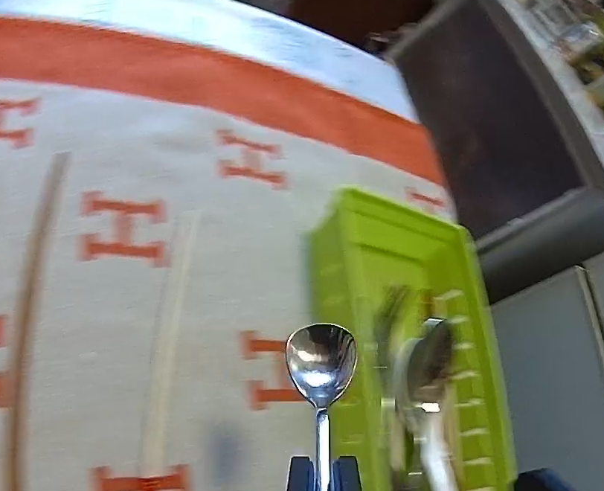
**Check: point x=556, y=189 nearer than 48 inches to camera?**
yes

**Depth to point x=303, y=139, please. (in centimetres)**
35.7 centimetres

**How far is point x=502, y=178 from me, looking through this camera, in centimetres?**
73.3 centimetres

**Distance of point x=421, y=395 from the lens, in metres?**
0.262 metres

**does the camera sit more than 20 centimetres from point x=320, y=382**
no

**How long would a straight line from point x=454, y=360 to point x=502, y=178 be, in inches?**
21.8 inches

